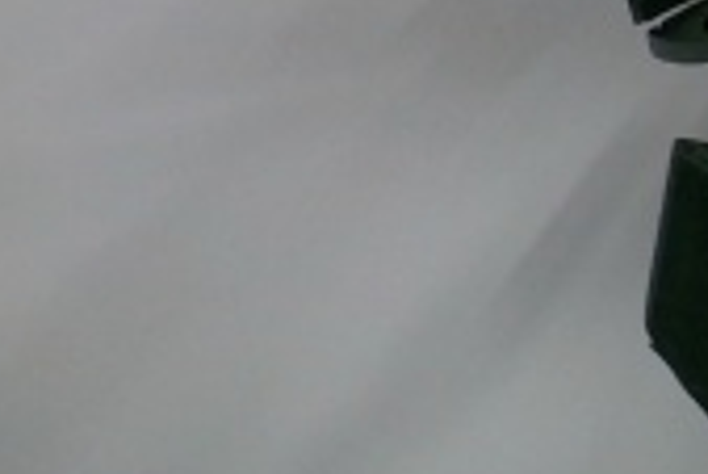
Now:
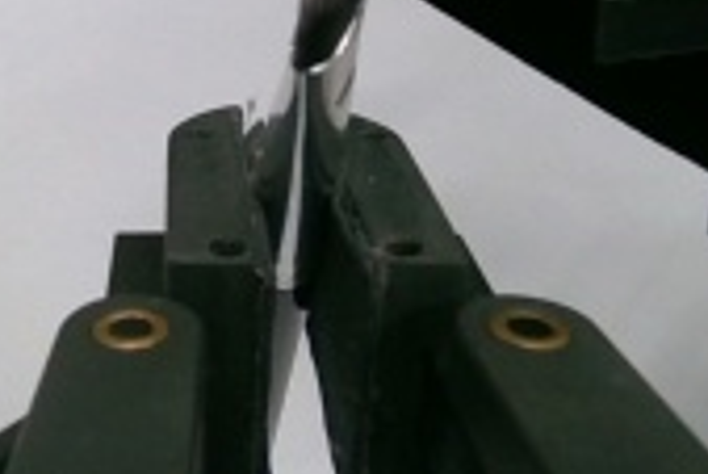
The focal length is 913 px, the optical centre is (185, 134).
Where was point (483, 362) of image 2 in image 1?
on the gripper
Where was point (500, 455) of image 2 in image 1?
on the gripper
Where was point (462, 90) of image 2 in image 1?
out of view
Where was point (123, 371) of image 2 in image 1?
on the gripper
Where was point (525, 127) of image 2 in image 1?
out of view
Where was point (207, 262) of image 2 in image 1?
on the gripper
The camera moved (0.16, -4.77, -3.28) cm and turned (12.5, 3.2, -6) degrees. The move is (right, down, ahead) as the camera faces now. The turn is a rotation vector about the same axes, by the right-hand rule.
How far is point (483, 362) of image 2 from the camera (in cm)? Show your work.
In image 1: it moves with the camera, so can't triangulate
Estimated depth ≈ 6.8 cm
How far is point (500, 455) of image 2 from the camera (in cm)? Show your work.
In image 1: it moves with the camera, so can't triangulate
Estimated depth ≈ 6.4 cm
